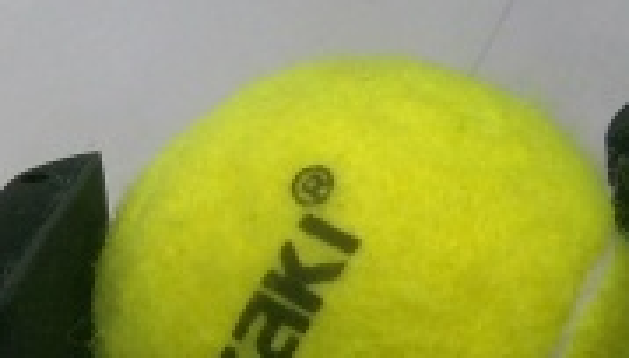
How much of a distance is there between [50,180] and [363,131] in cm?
4.5

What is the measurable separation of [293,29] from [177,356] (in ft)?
0.68

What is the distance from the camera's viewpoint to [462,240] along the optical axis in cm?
6.2

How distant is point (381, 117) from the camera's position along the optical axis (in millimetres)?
69

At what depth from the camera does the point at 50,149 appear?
21.5cm

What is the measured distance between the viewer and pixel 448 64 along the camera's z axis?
269 millimetres

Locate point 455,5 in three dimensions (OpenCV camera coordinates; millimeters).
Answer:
(51, -62, 287)

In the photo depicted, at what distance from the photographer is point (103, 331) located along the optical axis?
0.244 feet

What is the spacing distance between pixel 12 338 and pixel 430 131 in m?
0.04

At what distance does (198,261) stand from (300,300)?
0.033 ft

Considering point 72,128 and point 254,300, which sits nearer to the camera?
point 254,300

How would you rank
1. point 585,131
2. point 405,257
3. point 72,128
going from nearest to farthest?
1. point 405,257
2. point 72,128
3. point 585,131

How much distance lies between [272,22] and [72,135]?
8.0 cm

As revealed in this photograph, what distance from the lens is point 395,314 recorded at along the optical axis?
0.196 feet

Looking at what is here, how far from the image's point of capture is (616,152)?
0.20 meters

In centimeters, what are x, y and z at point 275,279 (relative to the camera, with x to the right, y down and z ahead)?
(-0.3, 0.8, 6.2)

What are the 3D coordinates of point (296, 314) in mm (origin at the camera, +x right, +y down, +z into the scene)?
(-1, 11, 61)

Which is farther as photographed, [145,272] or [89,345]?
[89,345]

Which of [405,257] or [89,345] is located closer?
[405,257]

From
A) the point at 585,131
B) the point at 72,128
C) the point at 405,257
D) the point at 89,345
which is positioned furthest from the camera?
the point at 585,131

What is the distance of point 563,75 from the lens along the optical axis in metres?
0.28

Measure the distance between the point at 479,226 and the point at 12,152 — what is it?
0.583 ft

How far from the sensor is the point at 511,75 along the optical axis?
272 mm
